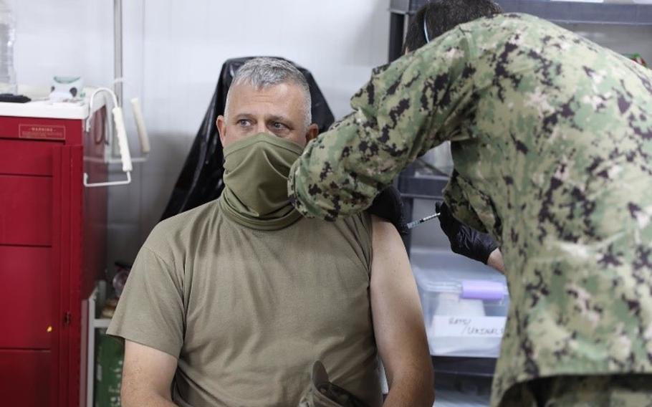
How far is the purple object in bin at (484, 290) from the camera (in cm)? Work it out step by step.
Endpoints: (460, 289), (507, 292)
Real size ≈ 15.2 cm
Size in pixels = sqrt((507 - 460)^2 + (292 - 289)^2) = 47 px
Focal length ≈ 890 px
Distance from the camera = focal length * real size / size in pixels = 890 * 15.2 / 47 = 287.8 cm
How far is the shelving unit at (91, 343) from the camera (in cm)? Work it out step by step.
Endpoints: (94, 287), (93, 406)
Real size ≈ 36.8 cm
Size in pixels = sqrt((94 - 93)^2 + (406 - 287)^2) = 119 px
Distance from the camera = focal length * real size / size in pixels = 890 * 36.8 / 119 = 275.2 cm
